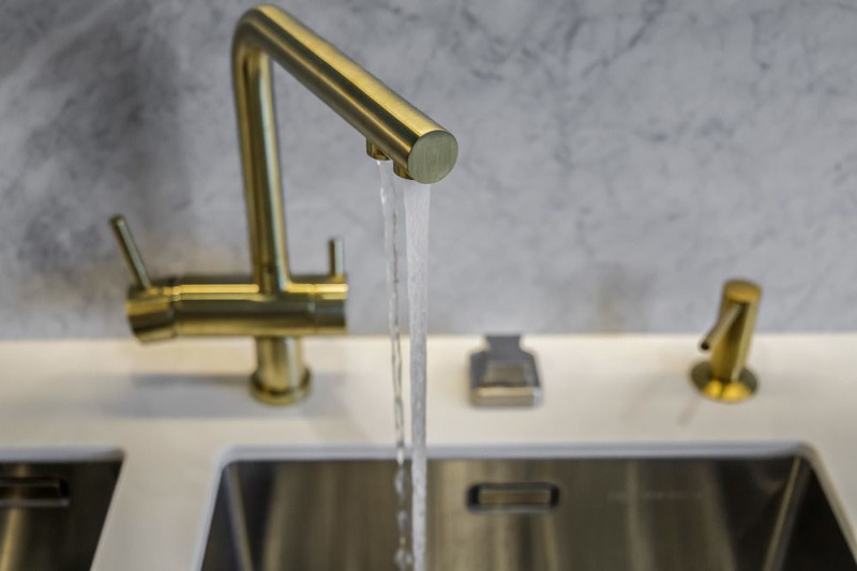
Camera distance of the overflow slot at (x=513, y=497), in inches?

Approximately 44.2 inches.

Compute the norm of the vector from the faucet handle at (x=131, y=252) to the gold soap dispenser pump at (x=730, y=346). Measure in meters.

About 0.482 meters apart.

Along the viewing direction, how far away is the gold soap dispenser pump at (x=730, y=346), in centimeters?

Roughly 112.8 centimeters from the viewpoint.

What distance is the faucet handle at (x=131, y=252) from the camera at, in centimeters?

It's roughly 106.5 centimeters from the lens.

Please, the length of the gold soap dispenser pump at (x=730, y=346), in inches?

Around 3.9 inches long.

